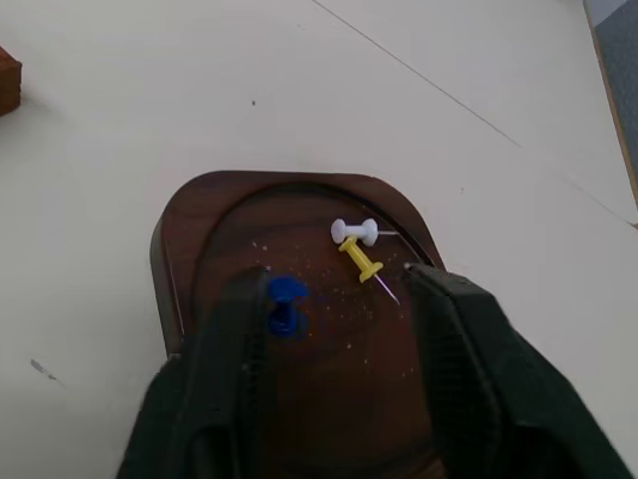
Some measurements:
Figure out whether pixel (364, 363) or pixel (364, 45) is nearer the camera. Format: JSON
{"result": "pixel (364, 363)"}
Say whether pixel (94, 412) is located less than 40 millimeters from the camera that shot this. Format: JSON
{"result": false}
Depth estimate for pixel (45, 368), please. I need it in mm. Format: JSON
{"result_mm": 98}
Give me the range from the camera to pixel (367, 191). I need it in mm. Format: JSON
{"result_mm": 168}
